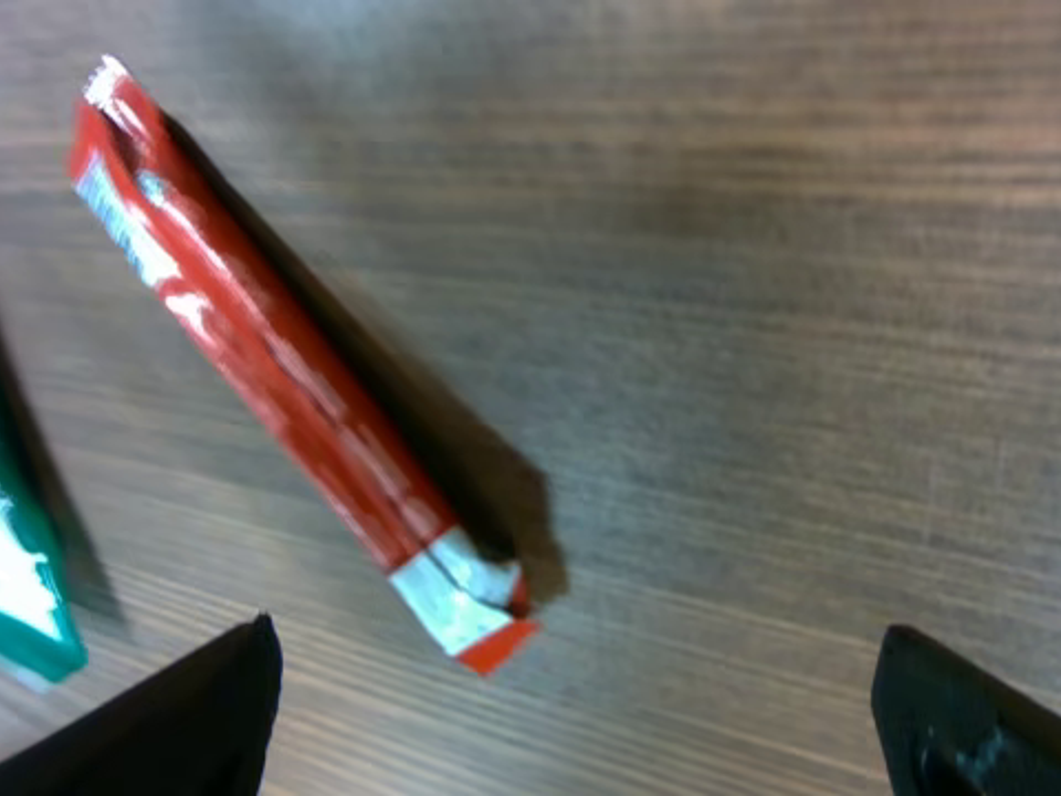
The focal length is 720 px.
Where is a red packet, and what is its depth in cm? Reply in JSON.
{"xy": [197, 262], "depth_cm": 14.9}
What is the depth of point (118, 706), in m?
0.069
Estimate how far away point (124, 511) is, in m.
0.227
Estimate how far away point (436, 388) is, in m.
0.153
